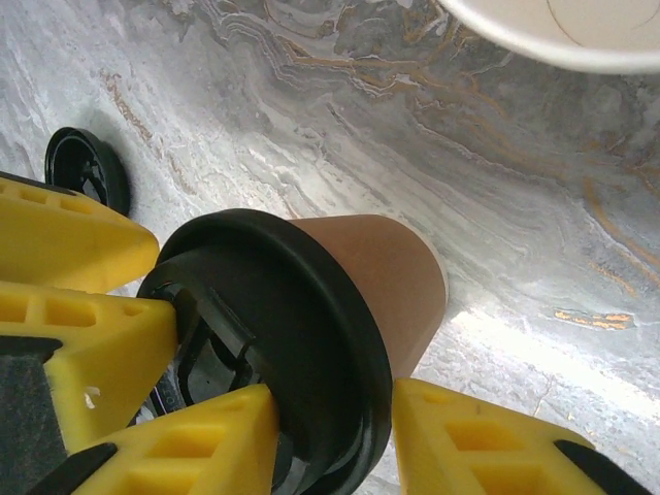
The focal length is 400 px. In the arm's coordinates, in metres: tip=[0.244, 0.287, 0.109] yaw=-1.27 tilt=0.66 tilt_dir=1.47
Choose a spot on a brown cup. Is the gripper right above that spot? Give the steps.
Brown cup: pixel (390, 263)
Going straight down, the gripper lands at: (335, 400)
Gap right in the image ≈ -0.009 m (measured parallel to the ground, though from here the point appears right of the landing spot)
Gap up in the image ≈ 0.023 m
Image right, in the arm's axes = (cos(yaw), sin(yaw)) = (cos(-1.27), sin(-1.27)) = (0.296, -0.955)
Image up, in the arm's axes = (-sin(yaw), cos(yaw)) = (0.955, 0.296)
Move = gap right * image right + gap up * image up = -0.009 * (0.296, -0.955) + 0.023 * (0.955, 0.296) = (0.019, 0.015) m
Target = tip + move = (0.244, 0.287) + (0.019, 0.015) = (0.263, 0.302) m
Distance to move = sqrt(0.019^2 + 0.015^2) = 0.024 m
Lined up (within 0.02 m)? 0.024 >= 0.02, so no
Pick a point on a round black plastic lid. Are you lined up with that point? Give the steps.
Round black plastic lid: pixel (84, 165)
Going straight down, the gripper lands at: (335, 400)
Gap right in the image ≈ -0.294 m
Gap up in the image ≈ 0.058 m
Image right, in the arm's axes = (cos(yaw), sin(yaw)) = (cos(-1.27), sin(-1.27)) = (0.296, -0.955)
Image up, in the arm's axes = (-sin(yaw), cos(yaw)) = (0.955, 0.296)
Move = gap right * image right + gap up * image up = -0.294 * (0.296, -0.955) + 0.058 * (0.955, 0.296) = (-0.032, 0.298) m
Target = tip + move = (0.244, 0.287) + (-0.032, 0.298) = (0.212, 0.585) m
Distance to move = sqrt((-0.032)^2 + 0.298^2) = 0.300 m
Lined up (within 0.02 m)? 0.300 >= 0.02, so no
